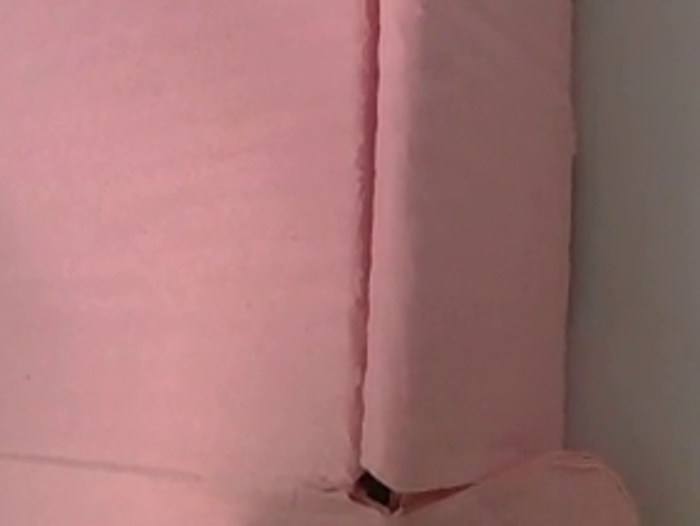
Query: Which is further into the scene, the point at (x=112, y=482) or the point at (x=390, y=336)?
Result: point at (x=112, y=482)
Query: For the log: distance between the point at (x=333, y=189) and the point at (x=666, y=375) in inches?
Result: 1.8
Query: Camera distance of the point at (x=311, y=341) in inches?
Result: 3.7
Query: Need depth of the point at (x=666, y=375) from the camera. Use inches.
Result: 4.4
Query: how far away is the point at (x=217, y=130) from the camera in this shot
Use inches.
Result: 4.0
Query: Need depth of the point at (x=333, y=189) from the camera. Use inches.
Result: 3.7
